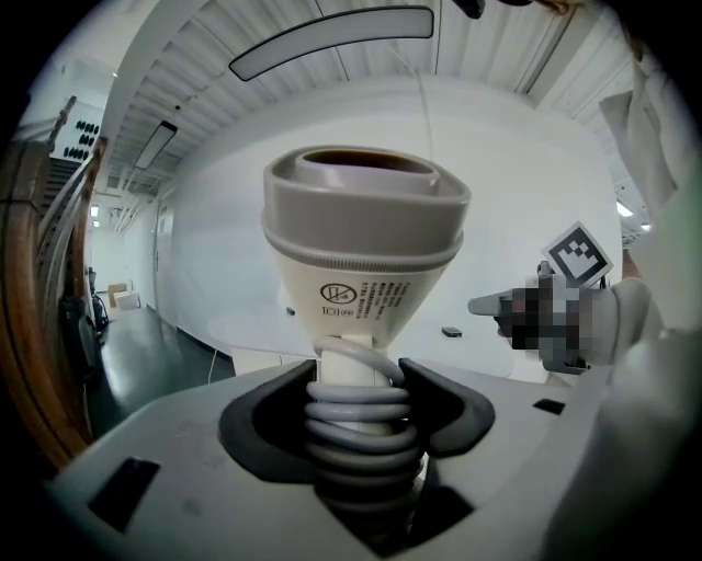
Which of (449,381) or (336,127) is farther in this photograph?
(336,127)

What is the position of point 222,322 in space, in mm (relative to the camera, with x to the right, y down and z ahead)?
(-518, 171, 545)

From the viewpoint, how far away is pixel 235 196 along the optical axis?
114.3 cm

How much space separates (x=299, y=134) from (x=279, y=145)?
189 millimetres

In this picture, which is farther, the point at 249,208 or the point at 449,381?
the point at 249,208

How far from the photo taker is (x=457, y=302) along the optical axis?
0.801 m

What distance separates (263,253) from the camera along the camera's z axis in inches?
43.04

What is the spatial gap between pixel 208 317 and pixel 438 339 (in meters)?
1.951

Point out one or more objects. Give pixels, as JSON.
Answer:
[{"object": "hair dryer", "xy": [363, 247]}]

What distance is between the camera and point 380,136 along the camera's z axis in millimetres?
836

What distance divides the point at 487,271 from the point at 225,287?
1.905 metres

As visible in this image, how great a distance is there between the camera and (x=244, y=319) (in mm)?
612

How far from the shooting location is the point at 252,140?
107.8 cm

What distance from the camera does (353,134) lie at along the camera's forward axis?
34.41 inches

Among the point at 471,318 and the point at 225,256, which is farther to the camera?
the point at 225,256

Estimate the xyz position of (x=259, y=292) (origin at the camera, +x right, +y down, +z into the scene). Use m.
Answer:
(-0.693, 0.093, 1.130)

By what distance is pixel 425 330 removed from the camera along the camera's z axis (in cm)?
63.8

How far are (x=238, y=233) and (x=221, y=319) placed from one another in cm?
87.2
